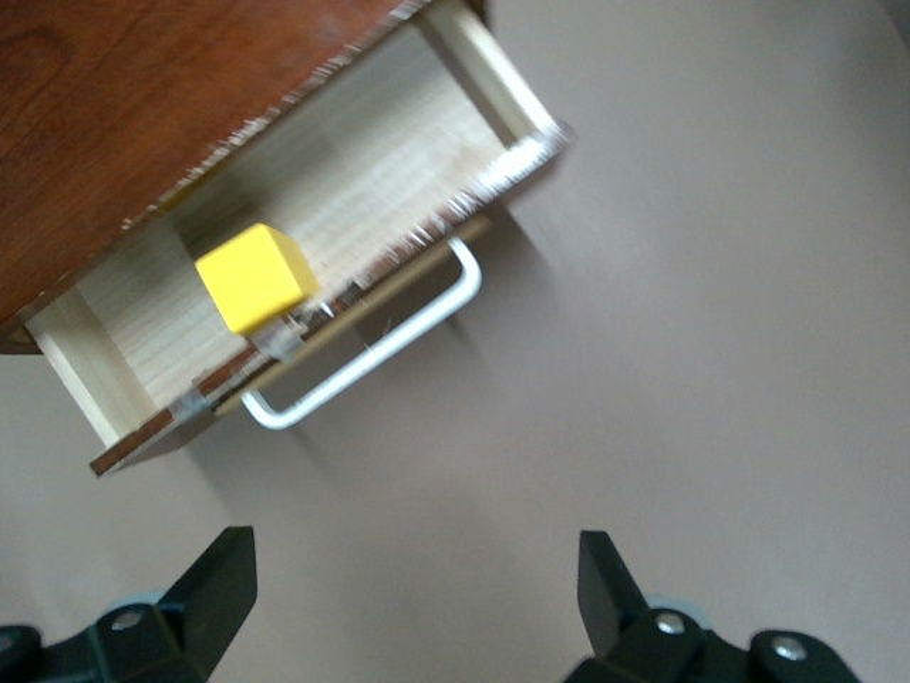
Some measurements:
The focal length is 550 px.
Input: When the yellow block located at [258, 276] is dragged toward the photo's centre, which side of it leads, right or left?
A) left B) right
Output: B
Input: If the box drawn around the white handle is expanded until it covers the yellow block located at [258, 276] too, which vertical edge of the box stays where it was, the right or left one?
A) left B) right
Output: B
